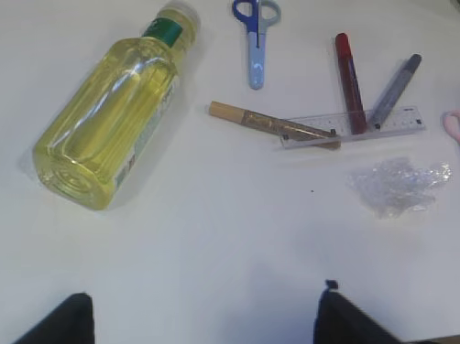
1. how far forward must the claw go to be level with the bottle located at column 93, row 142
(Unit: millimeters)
About 210 mm.
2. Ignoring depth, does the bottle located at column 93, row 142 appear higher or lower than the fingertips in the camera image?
Higher.
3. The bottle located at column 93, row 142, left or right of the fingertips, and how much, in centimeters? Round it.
8 cm left.
